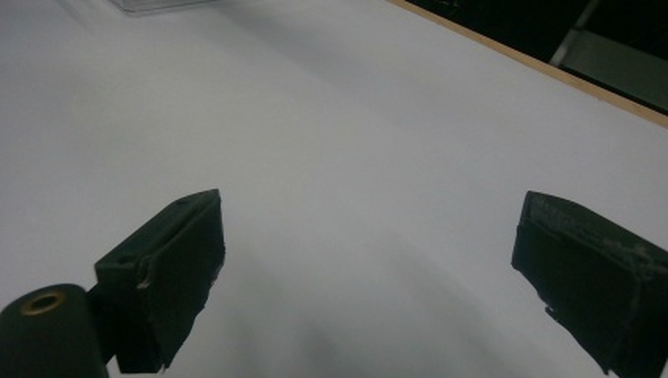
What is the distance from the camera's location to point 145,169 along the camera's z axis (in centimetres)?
19.0

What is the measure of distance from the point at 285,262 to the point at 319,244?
0.064ft

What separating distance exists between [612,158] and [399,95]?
0.176m

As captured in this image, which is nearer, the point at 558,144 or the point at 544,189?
the point at 544,189

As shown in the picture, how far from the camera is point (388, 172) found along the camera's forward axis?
0.218 m

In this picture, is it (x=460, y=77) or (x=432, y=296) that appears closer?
(x=432, y=296)

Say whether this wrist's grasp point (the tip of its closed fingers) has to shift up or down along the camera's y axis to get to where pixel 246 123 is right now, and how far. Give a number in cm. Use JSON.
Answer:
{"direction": "up", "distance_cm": 5.0}

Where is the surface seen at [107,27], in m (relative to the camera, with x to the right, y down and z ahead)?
(-0.195, -0.139, 0.294)

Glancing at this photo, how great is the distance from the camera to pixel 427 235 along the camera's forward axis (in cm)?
18.7

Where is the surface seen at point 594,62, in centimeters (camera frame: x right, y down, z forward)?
(103.3, -50.0, 134.2)

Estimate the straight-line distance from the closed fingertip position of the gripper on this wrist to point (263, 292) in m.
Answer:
0.067

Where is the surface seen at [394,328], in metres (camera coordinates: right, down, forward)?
(0.027, 0.061, 0.148)

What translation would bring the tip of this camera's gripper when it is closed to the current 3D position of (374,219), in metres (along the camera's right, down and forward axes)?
(0.014, 0.011, 0.077)

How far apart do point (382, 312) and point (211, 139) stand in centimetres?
14.5

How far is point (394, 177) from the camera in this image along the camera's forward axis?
0.216 m

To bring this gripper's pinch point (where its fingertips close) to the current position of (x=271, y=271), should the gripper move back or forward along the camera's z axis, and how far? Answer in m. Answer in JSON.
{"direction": "forward", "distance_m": 0.046}

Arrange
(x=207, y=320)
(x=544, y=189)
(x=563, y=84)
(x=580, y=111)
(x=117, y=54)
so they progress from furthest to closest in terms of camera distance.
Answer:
(x=563, y=84), (x=580, y=111), (x=117, y=54), (x=544, y=189), (x=207, y=320)

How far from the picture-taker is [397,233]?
0.185 metres

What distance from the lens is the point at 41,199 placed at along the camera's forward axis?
0.167 metres

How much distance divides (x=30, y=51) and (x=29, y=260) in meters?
0.196

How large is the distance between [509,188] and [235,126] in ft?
0.609

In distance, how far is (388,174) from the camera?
217mm

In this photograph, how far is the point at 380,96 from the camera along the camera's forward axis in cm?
28.2

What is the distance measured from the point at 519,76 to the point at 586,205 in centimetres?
18.4

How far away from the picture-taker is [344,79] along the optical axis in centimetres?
29.3

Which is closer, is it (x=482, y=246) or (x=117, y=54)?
(x=482, y=246)

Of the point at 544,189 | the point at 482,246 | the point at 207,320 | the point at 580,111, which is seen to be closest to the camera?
the point at 207,320
